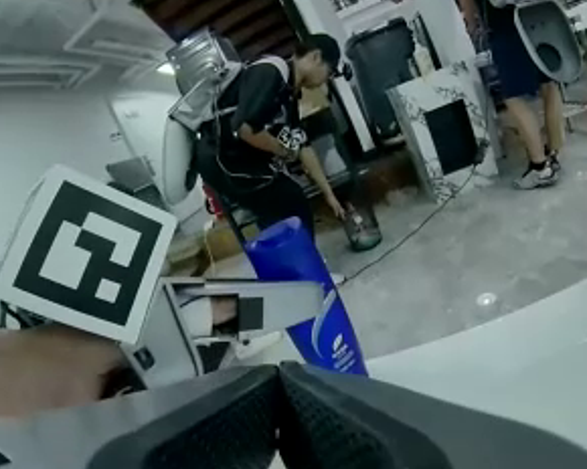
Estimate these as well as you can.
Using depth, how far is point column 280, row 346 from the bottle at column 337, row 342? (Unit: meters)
1.11 m
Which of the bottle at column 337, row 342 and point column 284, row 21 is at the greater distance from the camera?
point column 284, row 21
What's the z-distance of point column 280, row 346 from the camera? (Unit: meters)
1.29 m
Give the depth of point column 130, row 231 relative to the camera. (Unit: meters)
0.13 m
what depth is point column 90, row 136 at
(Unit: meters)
2.85 m
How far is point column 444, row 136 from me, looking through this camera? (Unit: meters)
1.68 m
